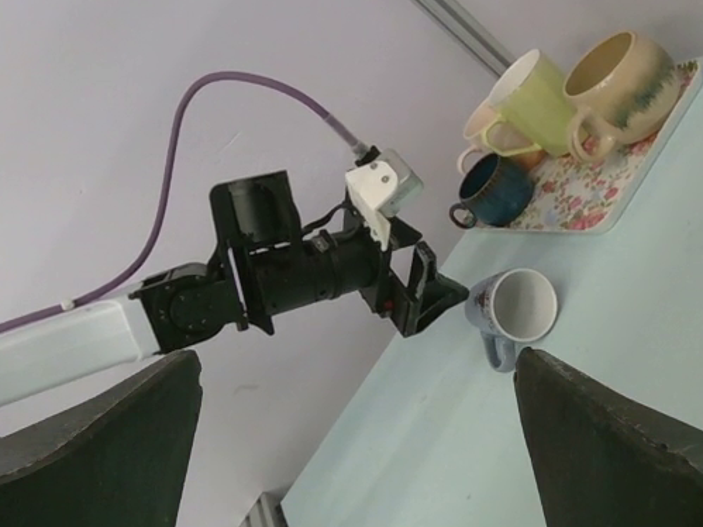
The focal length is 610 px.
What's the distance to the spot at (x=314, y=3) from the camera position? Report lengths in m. It's roughly 0.845 metres from the lens.
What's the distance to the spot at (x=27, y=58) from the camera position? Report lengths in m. It's roughly 0.758 metres from the lens.
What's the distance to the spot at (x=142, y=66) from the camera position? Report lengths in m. It's roughly 0.795 metres from the lens.
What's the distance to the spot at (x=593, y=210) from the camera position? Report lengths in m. It's roughly 0.623 metres from the lens.
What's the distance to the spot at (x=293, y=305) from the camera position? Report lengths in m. It's roughly 0.524 metres from the lens.
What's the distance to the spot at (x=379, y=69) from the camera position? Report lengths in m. It's roughly 0.880 metres from the lens.
